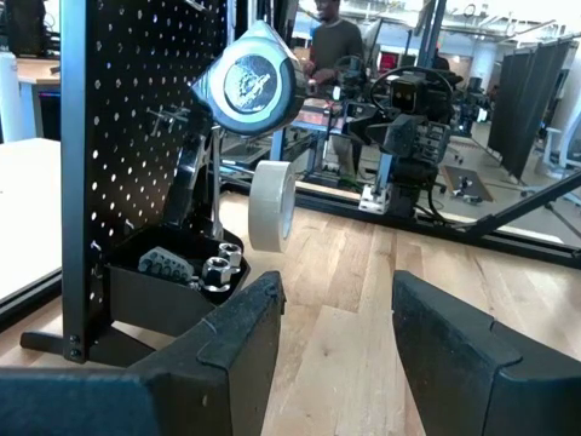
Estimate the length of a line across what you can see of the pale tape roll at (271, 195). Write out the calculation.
True size ≈ 10.7 cm
Edges: (268, 251), (274, 162)
Size in the image = sqrt((274 - 268)^2 + (251 - 162)^2) = 89 px
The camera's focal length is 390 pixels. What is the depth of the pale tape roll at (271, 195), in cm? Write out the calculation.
Depth = focal length * true size / size in the image = 390 * 10.7 / 89 = 46.9 cm
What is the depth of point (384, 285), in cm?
55.4
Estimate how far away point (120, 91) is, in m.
0.281
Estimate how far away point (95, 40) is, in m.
0.243
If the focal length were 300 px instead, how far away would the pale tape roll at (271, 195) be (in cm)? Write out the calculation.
Depth = focal length * true size / size in the image = 300 * 10.7 / 89 = 36.1 cm
